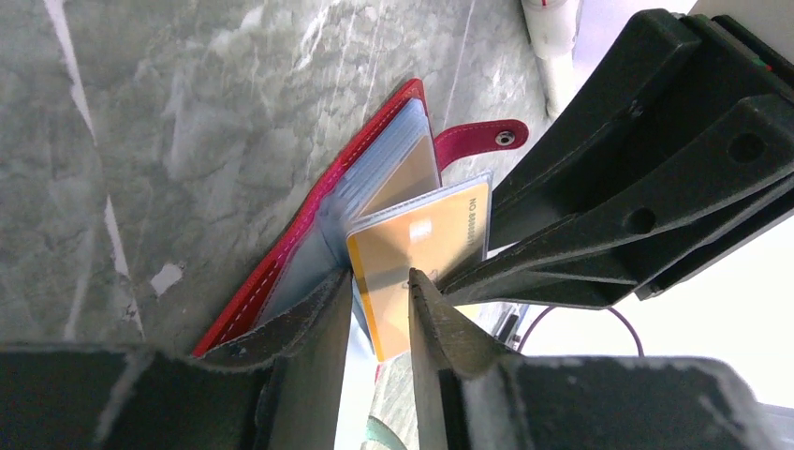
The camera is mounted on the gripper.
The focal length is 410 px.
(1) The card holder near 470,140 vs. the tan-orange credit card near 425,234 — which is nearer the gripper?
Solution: The tan-orange credit card, it's closer.
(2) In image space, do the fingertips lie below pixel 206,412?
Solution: No.
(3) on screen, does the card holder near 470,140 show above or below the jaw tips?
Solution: The card holder near 470,140 appears above the jaw tips in the frame.
